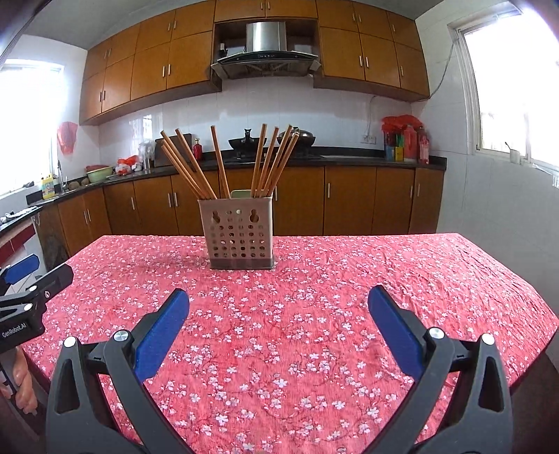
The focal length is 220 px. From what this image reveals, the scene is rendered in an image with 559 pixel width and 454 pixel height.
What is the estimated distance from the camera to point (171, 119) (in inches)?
71.23

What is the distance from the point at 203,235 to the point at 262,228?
1368 mm

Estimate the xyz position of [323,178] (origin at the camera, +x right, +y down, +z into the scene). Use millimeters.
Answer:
(320, -352, 1513)

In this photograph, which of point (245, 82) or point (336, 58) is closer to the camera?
point (336, 58)

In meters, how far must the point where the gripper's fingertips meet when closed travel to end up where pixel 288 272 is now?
0.281

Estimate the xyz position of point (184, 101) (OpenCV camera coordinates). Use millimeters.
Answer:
(-947, -1261, 1759)

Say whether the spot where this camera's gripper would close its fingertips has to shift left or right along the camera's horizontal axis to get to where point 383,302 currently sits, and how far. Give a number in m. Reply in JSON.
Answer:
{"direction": "right", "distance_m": 0.050}

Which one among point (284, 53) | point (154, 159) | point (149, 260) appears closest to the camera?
point (149, 260)

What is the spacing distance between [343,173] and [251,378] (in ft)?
4.956

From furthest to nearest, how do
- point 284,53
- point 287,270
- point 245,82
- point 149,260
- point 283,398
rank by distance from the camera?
point 245,82 → point 284,53 → point 149,260 → point 287,270 → point 283,398

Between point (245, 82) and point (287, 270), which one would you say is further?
point (245, 82)

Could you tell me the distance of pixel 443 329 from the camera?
0.219m

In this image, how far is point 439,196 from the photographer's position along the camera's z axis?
156.6 centimetres

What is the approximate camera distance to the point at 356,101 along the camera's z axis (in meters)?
1.805

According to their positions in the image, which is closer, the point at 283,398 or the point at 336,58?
the point at 283,398

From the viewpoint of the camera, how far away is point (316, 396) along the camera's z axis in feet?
0.559

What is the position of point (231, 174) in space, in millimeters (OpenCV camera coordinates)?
(-338, -371, 1480)

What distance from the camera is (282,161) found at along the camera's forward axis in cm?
33.2

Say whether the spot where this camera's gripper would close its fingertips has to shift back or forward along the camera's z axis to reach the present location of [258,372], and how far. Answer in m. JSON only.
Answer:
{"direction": "forward", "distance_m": 0.073}

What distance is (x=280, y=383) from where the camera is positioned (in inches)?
7.41

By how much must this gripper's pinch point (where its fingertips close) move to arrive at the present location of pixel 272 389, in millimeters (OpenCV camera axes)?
(-8, 135, 51)

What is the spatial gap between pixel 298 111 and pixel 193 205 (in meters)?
1.286

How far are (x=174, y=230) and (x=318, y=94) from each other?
1809mm

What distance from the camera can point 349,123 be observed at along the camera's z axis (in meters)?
1.887

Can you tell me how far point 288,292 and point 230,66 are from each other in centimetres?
180.8

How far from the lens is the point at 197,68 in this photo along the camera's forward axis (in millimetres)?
1339

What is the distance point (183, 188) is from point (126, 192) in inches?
22.52
